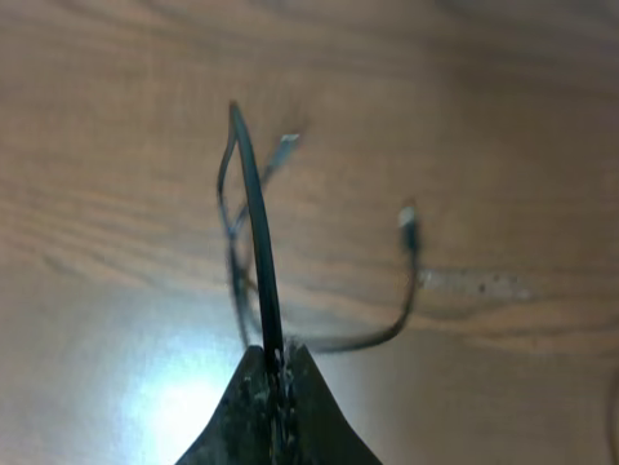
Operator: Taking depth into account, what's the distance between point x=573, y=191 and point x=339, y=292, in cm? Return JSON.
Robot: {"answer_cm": 18.8}
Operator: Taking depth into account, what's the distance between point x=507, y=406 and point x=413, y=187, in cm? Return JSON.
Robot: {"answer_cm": 18.1}
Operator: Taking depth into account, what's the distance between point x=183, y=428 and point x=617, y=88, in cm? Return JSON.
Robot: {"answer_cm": 42.4}
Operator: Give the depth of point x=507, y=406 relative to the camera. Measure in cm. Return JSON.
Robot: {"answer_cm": 33.5}
